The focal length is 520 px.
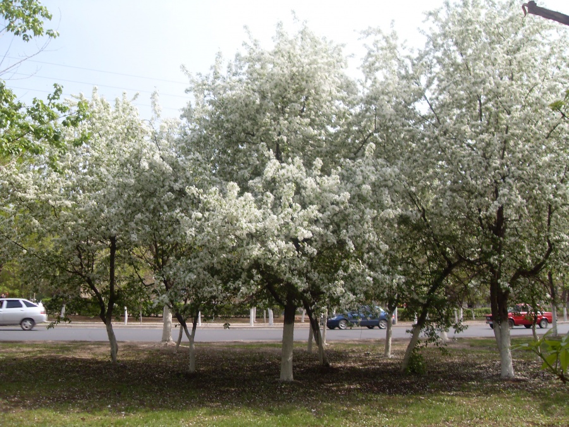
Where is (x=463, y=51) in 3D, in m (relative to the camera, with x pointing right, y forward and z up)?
(4.03, 11.78, 3.65)

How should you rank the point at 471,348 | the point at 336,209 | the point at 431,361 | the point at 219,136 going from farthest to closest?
1. the point at 471,348
2. the point at 431,361
3. the point at 219,136
4. the point at 336,209

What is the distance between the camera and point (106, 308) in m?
14.7

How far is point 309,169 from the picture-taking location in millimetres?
11516

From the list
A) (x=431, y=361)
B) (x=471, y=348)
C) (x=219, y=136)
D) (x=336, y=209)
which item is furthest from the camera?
(x=471, y=348)

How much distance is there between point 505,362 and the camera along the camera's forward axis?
12.6 meters

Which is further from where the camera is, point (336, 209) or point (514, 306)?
point (514, 306)

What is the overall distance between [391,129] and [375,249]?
3.07 meters

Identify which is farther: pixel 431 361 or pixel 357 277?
pixel 431 361

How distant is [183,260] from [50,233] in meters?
4.53

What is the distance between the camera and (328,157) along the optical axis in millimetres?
12164

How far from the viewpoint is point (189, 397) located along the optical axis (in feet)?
33.6

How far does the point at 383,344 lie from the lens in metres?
21.5

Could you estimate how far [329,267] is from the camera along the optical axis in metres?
10.8

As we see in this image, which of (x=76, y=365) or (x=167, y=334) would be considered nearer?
(x=76, y=365)

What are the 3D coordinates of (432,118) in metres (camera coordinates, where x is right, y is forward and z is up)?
(3.45, 12.14, 2.21)

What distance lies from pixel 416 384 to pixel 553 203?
16.3 feet

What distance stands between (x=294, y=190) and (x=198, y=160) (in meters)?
2.21

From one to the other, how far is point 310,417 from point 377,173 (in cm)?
485

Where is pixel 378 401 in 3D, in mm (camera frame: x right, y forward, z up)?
(1793, 9969, -3585)

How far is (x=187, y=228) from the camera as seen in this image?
31.8ft

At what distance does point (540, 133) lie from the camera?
35.5ft

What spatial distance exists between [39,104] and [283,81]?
515 centimetres
